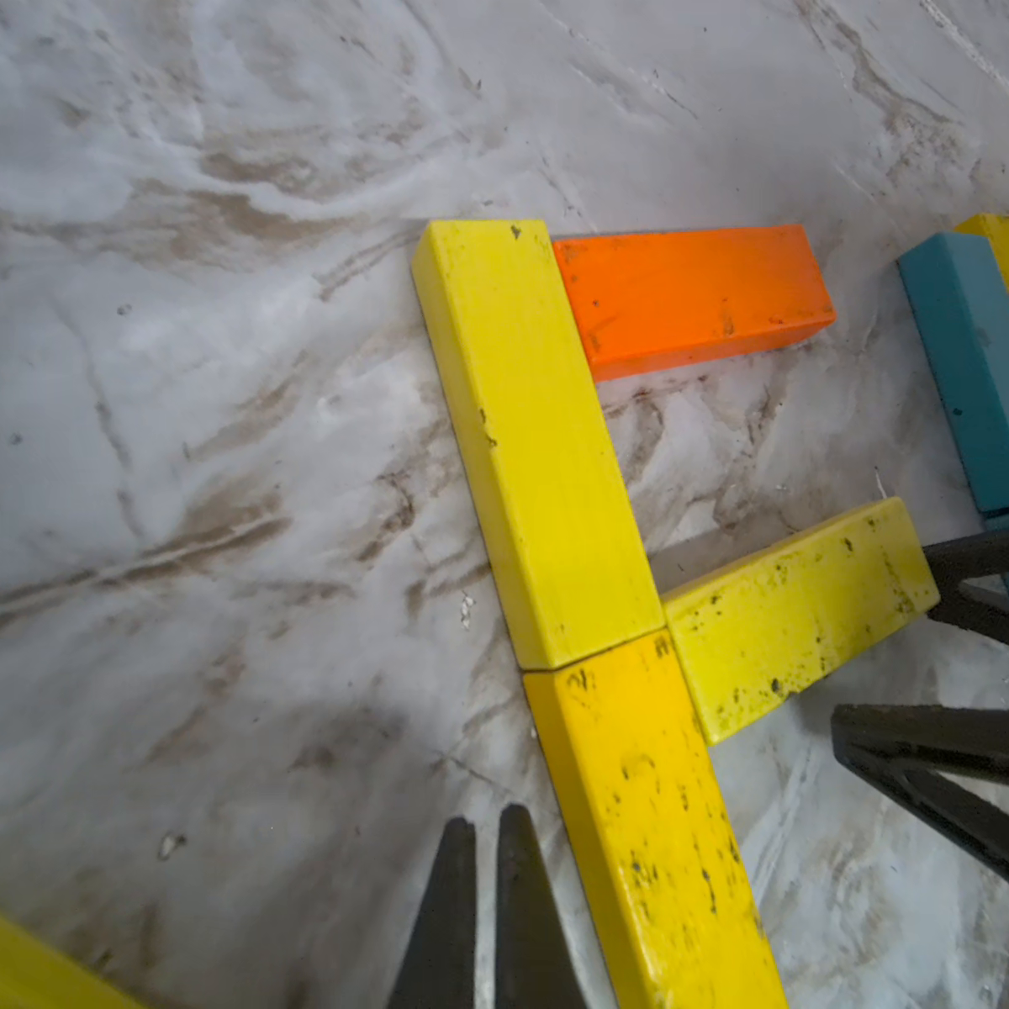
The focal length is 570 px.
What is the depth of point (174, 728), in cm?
9.4
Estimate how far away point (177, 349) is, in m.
0.106
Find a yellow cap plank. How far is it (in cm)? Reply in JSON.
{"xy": [787, 615], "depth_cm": 13.0}
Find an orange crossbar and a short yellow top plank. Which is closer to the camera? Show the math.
Orange crossbar: at (680, 299), depth ≈ 14.0 cm
Short yellow top plank: at (619, 733), depth ≈ 10.8 cm
Compare the depths: 10.8 < 14.0
Closer to the camera: short yellow top plank
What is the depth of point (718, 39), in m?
0.191
